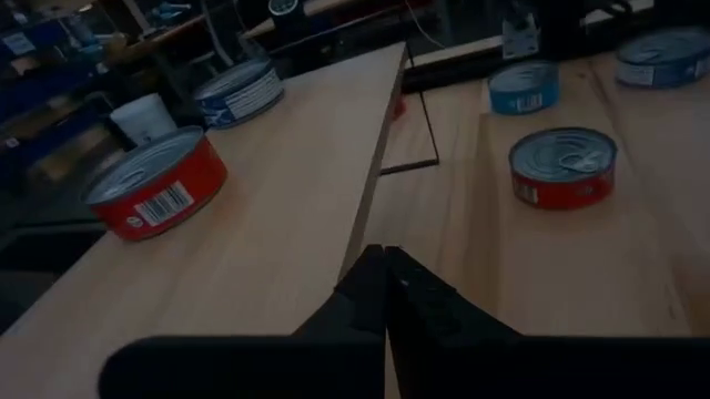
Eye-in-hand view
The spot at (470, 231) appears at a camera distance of 0.33 meters.
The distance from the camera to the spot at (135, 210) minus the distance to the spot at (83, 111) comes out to -3.19 meters.
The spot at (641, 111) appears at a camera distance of 0.37 meters.
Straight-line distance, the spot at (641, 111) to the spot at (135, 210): 0.47 meters.
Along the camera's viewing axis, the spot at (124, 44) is 3.26 meters out.
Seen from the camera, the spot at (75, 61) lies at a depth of 3.27 meters.
